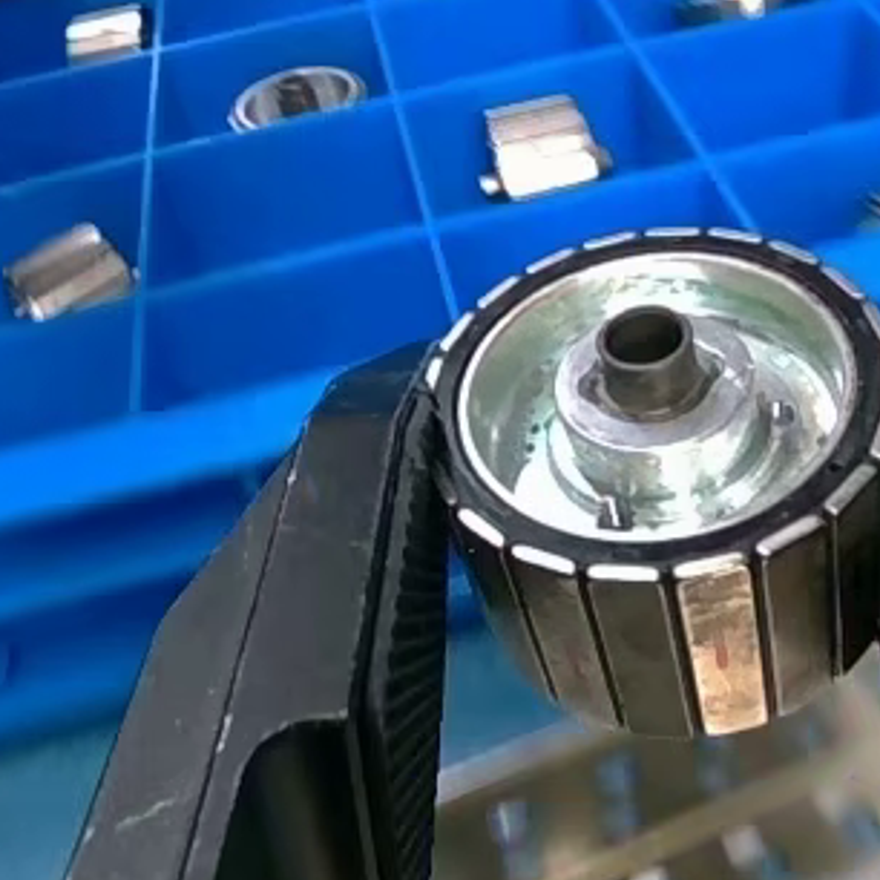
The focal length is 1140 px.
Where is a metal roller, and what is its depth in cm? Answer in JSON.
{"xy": [665, 464], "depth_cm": 7.8}
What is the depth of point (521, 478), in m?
0.084
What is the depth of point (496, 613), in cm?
8.5
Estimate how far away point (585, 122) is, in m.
0.238
